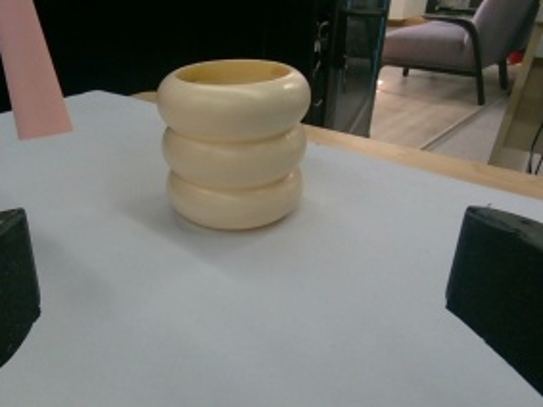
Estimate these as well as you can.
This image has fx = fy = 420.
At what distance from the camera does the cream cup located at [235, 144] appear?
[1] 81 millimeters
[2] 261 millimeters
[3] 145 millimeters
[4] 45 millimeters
2

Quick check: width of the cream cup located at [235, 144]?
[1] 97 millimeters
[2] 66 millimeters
1

